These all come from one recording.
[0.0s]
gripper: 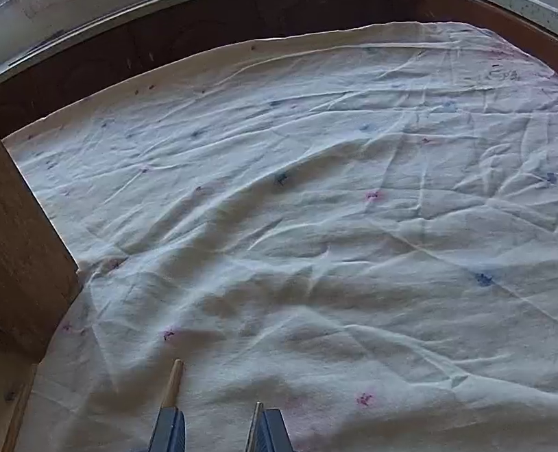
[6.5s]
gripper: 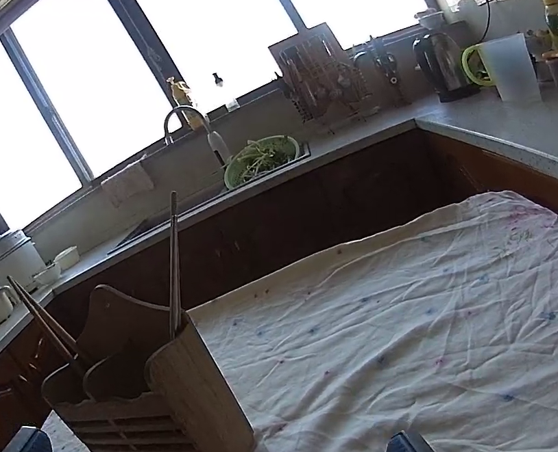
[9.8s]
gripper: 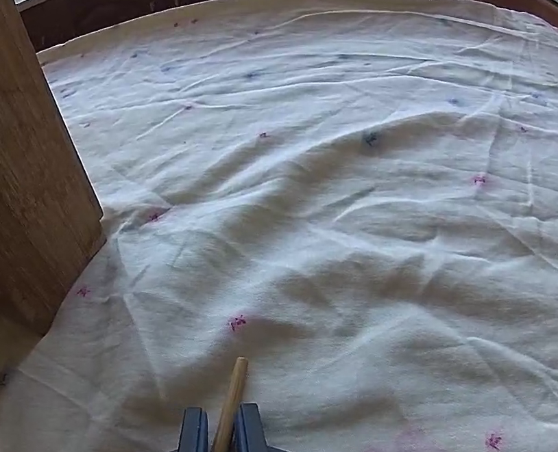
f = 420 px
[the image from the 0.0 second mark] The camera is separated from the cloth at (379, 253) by 20.4 cm.
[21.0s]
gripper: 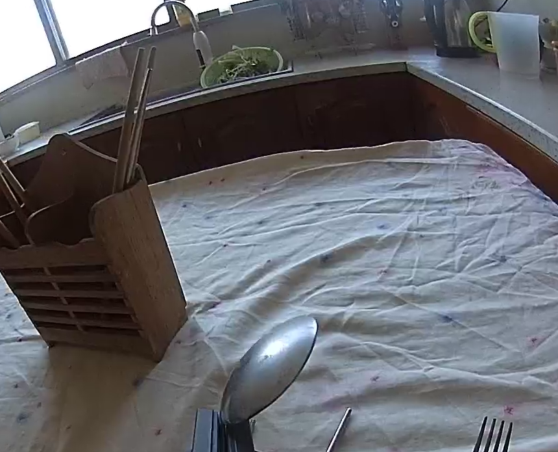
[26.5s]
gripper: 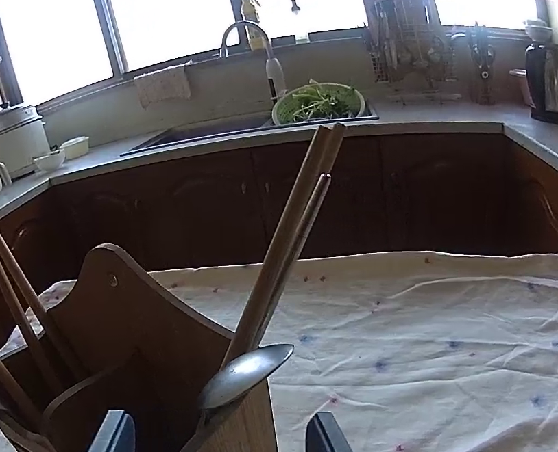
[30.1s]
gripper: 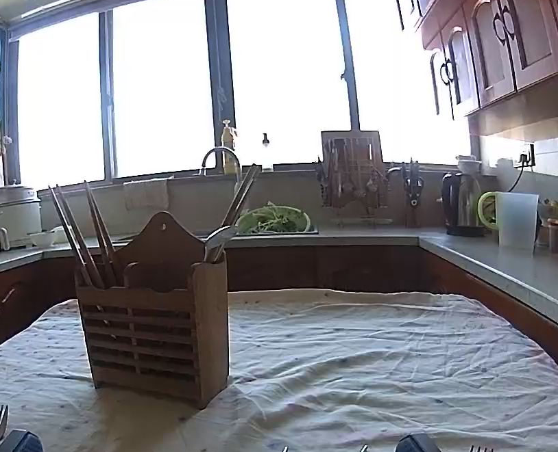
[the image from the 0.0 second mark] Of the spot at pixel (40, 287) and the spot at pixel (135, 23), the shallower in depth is the spot at pixel (40, 287).
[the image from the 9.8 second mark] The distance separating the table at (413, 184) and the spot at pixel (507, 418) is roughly 11.1 cm.
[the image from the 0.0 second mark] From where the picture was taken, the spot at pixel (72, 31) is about 108.7 cm away.
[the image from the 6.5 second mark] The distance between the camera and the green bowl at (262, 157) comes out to 156.9 cm.
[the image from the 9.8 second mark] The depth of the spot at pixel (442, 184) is 18.8 cm.
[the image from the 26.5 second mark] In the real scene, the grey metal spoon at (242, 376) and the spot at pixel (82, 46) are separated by 220.9 cm, point to point.
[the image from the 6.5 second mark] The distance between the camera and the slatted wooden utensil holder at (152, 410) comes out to 27.3 cm.
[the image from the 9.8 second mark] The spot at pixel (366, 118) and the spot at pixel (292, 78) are 7.4 cm apart.
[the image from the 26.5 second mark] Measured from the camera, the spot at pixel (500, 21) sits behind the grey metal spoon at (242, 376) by 136.6 cm.
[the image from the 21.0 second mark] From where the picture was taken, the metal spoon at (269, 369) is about 9.9 cm away.
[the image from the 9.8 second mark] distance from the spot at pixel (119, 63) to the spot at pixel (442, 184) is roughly 30.2 cm
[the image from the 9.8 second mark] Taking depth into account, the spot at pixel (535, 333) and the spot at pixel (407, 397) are 5.7 cm apart.
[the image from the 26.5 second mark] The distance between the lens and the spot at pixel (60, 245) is 134.3 cm.
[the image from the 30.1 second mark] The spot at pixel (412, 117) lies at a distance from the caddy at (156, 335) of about 202.5 cm.
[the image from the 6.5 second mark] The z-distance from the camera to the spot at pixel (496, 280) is 41.1 cm.
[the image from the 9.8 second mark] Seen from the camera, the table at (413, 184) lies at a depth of 18.9 cm.
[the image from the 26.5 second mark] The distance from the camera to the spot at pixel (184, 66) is 163.4 cm.
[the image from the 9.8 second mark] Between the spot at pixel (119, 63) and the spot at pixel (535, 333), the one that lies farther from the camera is the spot at pixel (119, 63).
